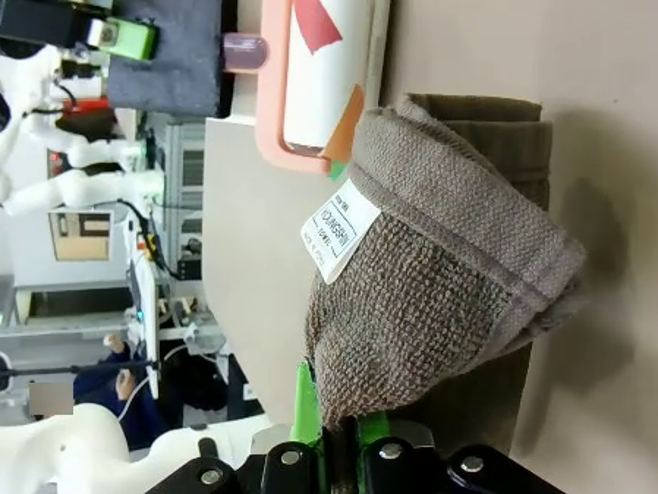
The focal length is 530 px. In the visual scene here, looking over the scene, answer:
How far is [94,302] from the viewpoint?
5.101 metres

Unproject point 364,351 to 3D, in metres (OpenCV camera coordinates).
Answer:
(0.008, 0.023, 0.116)

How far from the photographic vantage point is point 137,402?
2288mm

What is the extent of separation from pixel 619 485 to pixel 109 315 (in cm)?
542.0

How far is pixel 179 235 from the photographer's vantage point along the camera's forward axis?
2084 mm

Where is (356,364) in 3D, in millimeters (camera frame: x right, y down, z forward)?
(6, 26, 116)

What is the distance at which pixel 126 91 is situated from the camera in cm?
33.6

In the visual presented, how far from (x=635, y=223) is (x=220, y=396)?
246.3 centimetres

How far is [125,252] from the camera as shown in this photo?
2.969 metres

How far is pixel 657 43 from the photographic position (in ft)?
0.493

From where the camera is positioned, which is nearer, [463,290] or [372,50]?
[463,290]

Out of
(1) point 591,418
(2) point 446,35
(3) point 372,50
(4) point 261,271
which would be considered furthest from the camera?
(4) point 261,271

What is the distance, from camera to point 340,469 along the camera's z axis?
114 mm

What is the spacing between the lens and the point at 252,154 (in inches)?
21.39

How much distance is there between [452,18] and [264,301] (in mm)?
357

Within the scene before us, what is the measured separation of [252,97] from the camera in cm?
33.5

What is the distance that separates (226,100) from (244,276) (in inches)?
11.85

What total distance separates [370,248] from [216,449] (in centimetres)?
63.2

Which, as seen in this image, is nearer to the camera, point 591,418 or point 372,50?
point 591,418

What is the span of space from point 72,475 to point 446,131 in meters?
0.652

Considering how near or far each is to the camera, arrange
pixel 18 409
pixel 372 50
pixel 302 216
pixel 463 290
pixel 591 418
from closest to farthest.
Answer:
pixel 463 290 → pixel 591 418 → pixel 372 50 → pixel 302 216 → pixel 18 409

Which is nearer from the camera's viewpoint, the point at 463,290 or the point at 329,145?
the point at 463,290

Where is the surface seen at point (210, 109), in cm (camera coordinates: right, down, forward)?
(-7.4, -8.6, 32.2)
